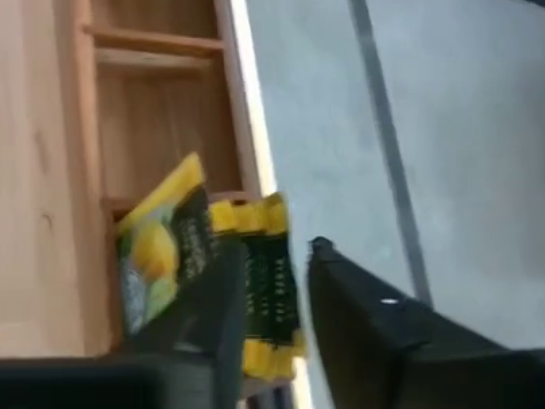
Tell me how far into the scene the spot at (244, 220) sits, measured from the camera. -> ~17.3 centimeters.
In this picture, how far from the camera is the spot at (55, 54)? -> ~21.7 centimeters.
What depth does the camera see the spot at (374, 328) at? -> ~6.8 centimeters.
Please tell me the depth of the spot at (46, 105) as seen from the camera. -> ~21.1 centimeters.
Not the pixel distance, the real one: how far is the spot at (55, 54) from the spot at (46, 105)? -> ~2.9 centimeters.
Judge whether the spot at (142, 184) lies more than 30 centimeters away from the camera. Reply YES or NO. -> NO.
